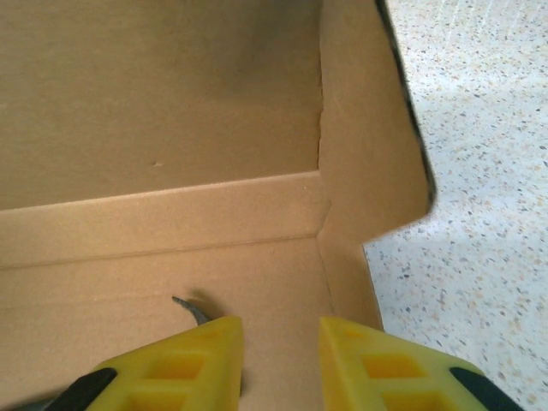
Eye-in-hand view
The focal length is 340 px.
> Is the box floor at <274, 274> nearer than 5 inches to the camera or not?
no
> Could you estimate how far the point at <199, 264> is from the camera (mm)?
221 millimeters
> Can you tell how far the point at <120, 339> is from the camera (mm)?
203 millimeters
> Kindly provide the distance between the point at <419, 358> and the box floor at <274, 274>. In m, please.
0.147 meters
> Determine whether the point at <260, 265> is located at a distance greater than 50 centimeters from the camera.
no
